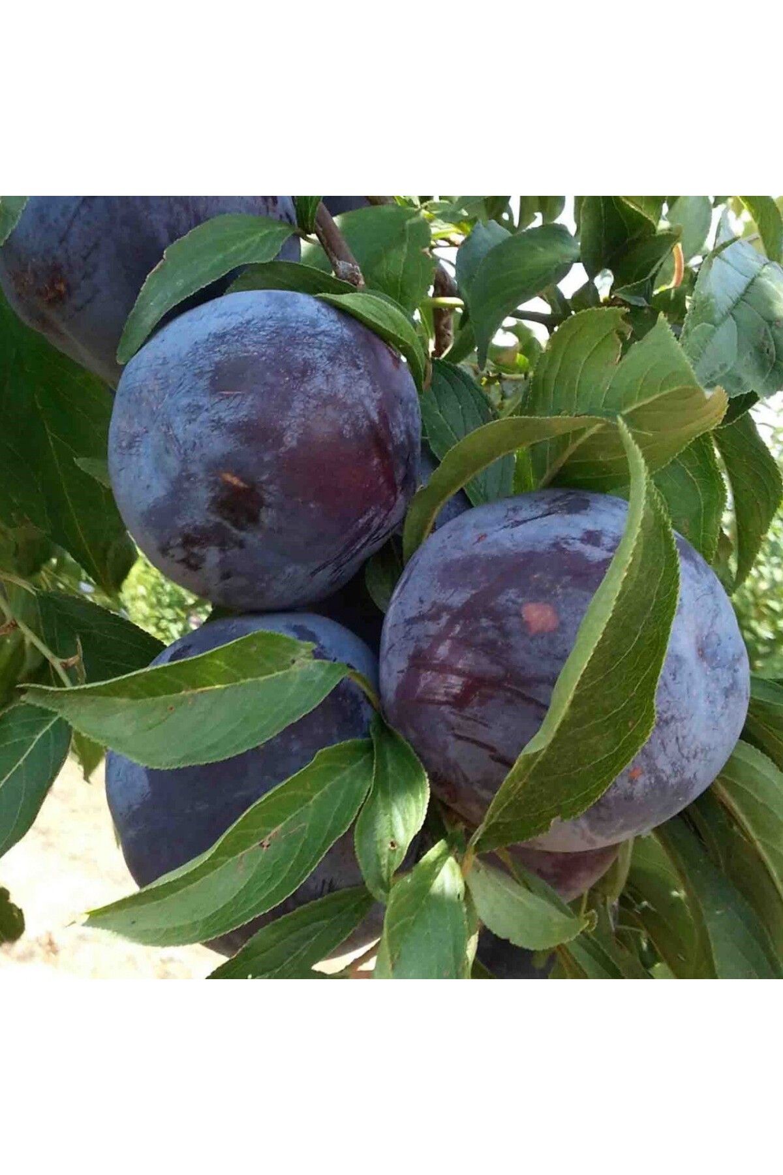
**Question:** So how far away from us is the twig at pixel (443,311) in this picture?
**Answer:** 40.6cm

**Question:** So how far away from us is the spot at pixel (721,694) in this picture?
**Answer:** 27.2cm

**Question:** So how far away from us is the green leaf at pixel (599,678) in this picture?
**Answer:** 24.0cm

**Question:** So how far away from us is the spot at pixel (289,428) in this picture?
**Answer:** 28.4cm

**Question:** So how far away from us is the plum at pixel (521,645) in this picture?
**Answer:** 26.5cm

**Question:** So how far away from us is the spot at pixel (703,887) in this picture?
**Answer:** 31.6cm

